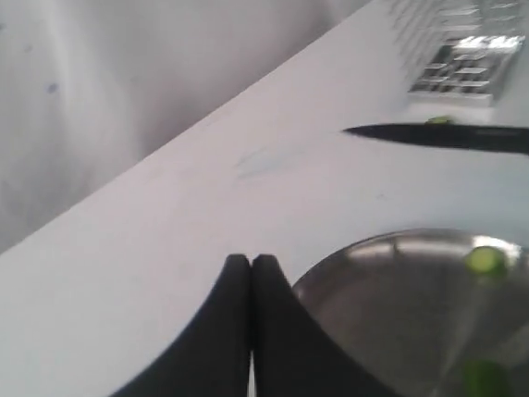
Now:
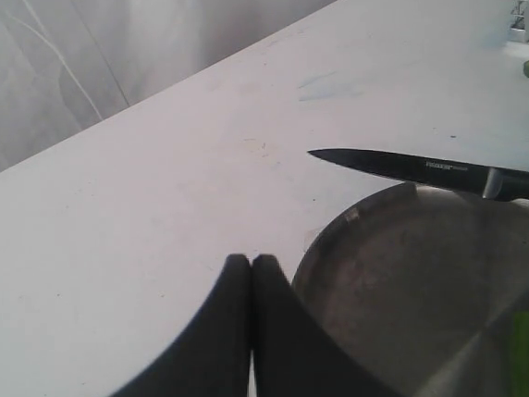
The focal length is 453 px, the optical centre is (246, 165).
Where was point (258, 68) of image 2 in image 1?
[197, 151]
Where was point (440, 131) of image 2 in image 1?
[369, 193]
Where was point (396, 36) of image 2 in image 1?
[316, 107]
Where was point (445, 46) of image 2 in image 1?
[360, 112]
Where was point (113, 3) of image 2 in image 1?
[46, 112]
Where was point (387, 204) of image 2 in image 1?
[334, 272]
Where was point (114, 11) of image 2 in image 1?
[48, 120]
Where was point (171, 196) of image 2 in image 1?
[129, 296]
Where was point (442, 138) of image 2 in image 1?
[372, 199]
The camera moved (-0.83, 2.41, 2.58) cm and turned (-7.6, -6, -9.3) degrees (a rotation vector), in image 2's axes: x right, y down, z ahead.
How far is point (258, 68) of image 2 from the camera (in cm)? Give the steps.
In image 1: (197, 151)
Lens distortion: small
Corrected for the turn = (197, 151) rotated by (7.6, 6, 9.3) degrees = (252, 87)
Parallax in y = 87 − 68 = 19 px
Pixels from centre = 87 − 165 = -78 px
Depth = (focal length × move down − pixels from centre × move ahead) ÷ parallax = (453 × 2.41 − (-78) × 2.58) ÷ 19 = (1091.73 − (-201.24)) ÷ 19 = 1292.97 ÷ 19 = 68.1 cm
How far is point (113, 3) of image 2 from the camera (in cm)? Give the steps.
In image 1: (46, 112)
Lens distortion: small
Corrected for the turn = (46, 112) rotated by (7.6, 6, 9.3) degrees = (111, 25)
Parallax in y = 25 − 3 = 22 px
Pixels from centre = 25 − 165 = -140 px
Depth = (focal length × move down − pixels from centre × move ahead) ÷ parallax = (453 × 2.41 − (-140) × 2.58) ÷ 22 = (1091.73 − (-361.2)) ÷ 22 = 1452.93 ÷ 22 = 66.0 cm
